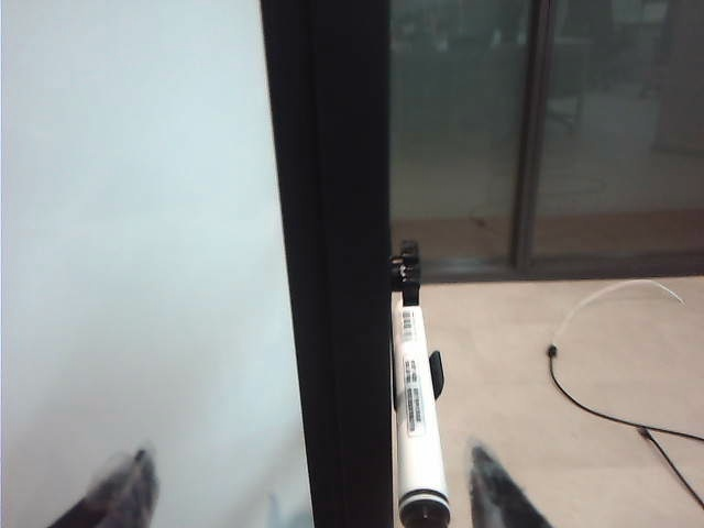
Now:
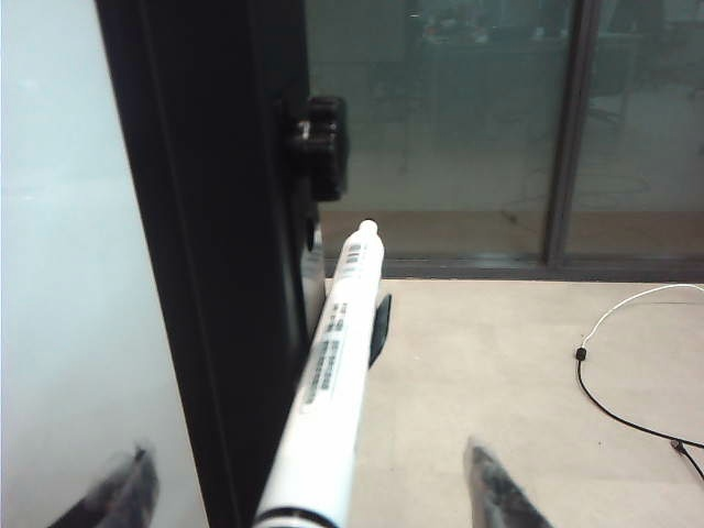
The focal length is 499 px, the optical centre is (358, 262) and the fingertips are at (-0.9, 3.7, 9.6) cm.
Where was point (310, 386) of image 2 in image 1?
[409, 420]
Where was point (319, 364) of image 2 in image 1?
[410, 406]
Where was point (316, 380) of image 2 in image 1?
[411, 415]
